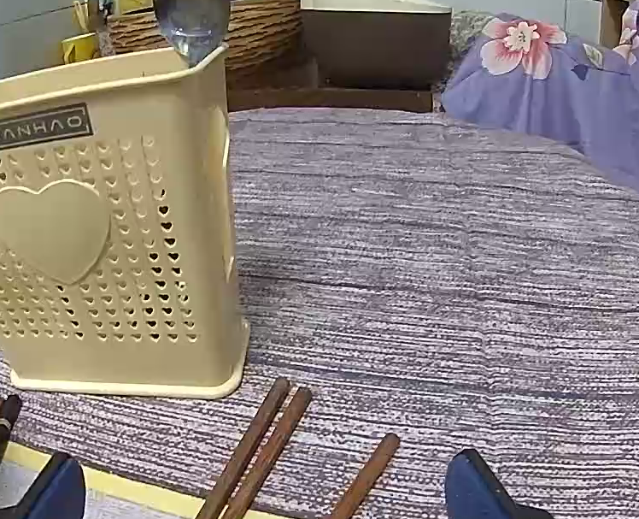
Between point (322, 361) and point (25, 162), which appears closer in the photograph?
point (25, 162)

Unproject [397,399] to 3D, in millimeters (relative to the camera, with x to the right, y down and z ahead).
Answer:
(38, 66, 242)

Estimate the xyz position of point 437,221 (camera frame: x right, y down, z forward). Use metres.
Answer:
(0.089, -0.030, 0.389)

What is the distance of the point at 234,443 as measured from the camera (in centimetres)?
22.1

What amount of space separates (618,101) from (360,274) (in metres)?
0.667

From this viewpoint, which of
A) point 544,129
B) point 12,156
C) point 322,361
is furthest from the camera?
point 544,129

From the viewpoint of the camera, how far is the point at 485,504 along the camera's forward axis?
0.299 feet

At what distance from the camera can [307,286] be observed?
1.060 feet

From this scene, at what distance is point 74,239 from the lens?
0.643ft

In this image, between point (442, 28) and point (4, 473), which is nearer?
point (4, 473)

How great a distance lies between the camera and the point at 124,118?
0.169 metres

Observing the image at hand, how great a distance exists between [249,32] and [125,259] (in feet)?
2.348

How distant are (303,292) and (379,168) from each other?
0.678 ft

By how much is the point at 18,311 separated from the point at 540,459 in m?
0.252

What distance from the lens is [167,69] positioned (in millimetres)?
222

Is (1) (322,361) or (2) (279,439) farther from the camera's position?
(1) (322,361)

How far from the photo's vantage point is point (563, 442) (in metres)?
0.211

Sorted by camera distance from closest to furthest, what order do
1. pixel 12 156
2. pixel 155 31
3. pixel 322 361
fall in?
pixel 12 156, pixel 322 361, pixel 155 31

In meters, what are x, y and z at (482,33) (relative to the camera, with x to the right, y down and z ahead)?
(0.267, -0.366, 0.766)

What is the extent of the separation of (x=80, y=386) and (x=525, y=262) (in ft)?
0.946

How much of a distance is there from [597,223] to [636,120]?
51.9 cm

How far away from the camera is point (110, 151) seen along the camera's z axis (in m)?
0.176

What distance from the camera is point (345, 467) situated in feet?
0.688
